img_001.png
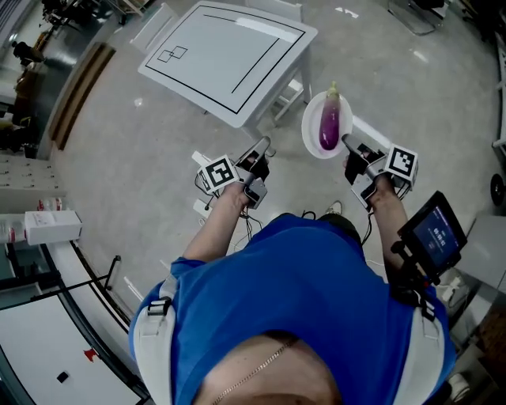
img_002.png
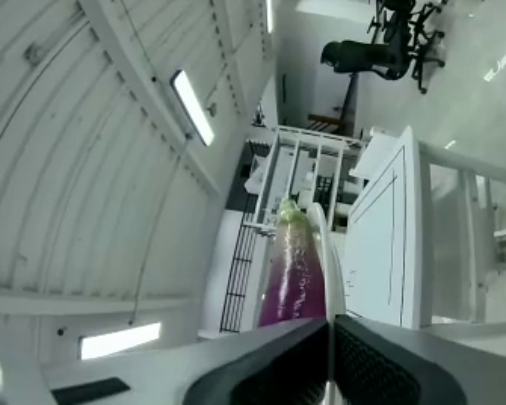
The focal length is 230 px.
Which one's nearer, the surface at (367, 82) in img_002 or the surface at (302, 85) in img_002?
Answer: The surface at (367, 82) in img_002, I think.
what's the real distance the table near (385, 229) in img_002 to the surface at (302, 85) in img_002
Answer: Roughly 5.35 metres.
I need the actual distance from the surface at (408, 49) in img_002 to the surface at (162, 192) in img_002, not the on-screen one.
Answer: My estimate is 3.23 metres.
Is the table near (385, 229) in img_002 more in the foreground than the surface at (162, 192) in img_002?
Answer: Yes.
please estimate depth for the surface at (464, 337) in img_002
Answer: About 0.31 metres.
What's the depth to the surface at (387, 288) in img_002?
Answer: Its depth is about 0.50 metres.
